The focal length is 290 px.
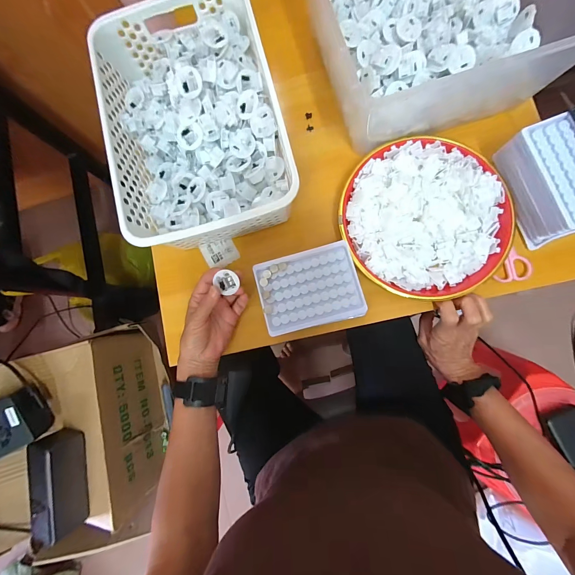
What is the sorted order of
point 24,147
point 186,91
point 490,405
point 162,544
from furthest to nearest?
point 24,147, point 490,405, point 186,91, point 162,544

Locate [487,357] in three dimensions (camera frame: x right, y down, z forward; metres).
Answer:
(0.453, 0.156, 0.666)

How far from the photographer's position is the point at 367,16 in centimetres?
38.2

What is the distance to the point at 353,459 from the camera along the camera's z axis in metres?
0.35

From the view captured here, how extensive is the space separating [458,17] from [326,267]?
1.230 ft

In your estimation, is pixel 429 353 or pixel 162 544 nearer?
pixel 162 544

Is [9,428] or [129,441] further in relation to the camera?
[129,441]

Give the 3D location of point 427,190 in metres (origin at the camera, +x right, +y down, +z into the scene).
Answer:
(0.186, -0.131, 0.381)

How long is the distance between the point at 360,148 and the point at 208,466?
18.41 inches

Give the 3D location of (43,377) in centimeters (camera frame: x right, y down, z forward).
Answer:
(-37.1, 13.5, 44.5)

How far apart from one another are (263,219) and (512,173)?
1.067 ft

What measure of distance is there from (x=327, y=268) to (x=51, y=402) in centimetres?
46.2

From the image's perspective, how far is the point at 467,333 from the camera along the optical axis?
40.1 centimetres

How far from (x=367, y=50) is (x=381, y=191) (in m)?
0.18

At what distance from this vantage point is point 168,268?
43.9 cm

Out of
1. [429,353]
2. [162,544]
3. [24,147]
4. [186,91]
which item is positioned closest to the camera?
[162,544]

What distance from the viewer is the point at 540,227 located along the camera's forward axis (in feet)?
1.19

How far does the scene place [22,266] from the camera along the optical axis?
482 millimetres

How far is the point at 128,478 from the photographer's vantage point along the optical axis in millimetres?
448

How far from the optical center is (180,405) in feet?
1.20

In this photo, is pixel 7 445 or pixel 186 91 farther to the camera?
pixel 7 445

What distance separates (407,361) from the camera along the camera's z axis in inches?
17.65

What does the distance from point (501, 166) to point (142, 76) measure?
1.735 feet
